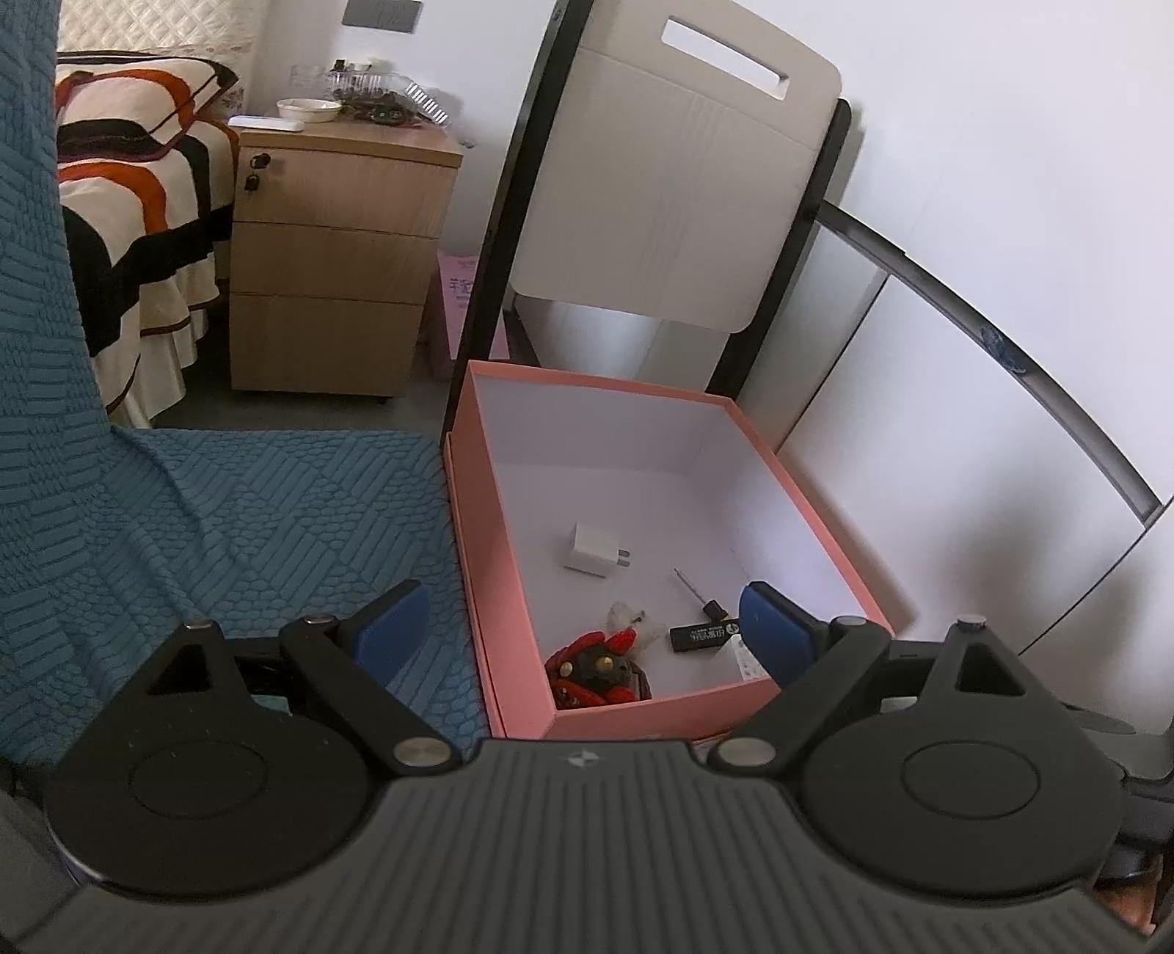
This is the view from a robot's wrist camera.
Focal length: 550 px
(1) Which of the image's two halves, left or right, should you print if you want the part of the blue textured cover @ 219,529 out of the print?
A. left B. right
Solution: B
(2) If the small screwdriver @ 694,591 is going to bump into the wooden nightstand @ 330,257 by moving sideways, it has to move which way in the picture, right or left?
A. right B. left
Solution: B
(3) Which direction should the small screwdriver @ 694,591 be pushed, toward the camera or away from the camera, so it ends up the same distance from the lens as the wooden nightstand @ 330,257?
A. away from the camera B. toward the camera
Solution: A
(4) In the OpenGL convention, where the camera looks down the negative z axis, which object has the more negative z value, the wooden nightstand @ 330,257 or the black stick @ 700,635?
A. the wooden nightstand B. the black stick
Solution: A
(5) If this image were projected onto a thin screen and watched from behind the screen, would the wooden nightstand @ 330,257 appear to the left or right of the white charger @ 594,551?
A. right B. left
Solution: A
